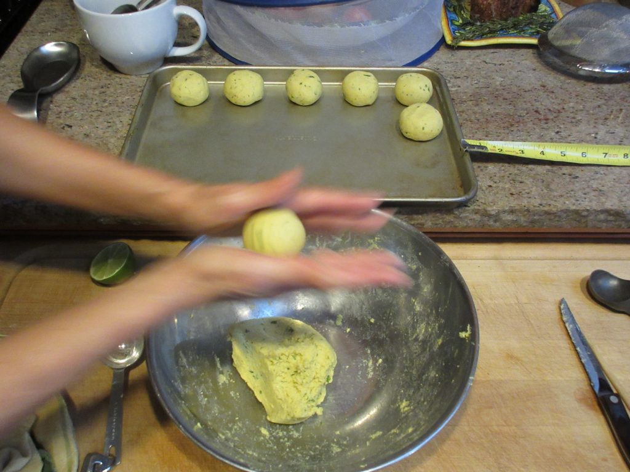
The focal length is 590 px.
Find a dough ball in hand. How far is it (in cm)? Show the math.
Pixel: (274, 232)
Opposite edges: (242, 230), (306, 235)
Size in pixels = √((306 - 242)² + (235 - 230)²) = 64 px
Real size ≈ 5.2 cm
Distance from the camera = focal length × real size / size in pixels = 590 × 5.2 / 64 = 47.9 cm
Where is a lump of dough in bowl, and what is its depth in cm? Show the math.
Pixel: (283, 365)
Opposite edges: (247, 320), (320, 413)
Size in pixels = √((320 - 247)² + (413 - 320)²) = 118 px
Real size ≈ 10.9 cm
Distance from the camera = focal length × real size / size in pixels = 590 × 10.9 / 118 = 54.5 cm
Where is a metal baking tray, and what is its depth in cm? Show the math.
Pixel: (303, 136)
Opposite edges: (131, 121), (469, 157)
Size in pixels = √((469 - 131)² + (157 - 121)²) = 340 px
Real size ≈ 41.5 cm
Distance from the camera = focal length × real size / size in pixels = 590 × 41.5 / 340 = 72.0 cm
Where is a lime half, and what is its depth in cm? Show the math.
Pixel: (112, 264)
Opposite edges: (92, 279), (132, 251)
Size in pixels = √((132 - 92)² + (279 - 251)²) = 49 px
Real size ≈ 5.1 cm
Distance from the camera = focal length × real size / size in pixels = 590 × 5.1 / 49 = 61.4 cm
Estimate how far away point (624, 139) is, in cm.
73.3
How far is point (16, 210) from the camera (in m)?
0.641
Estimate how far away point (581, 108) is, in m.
0.772
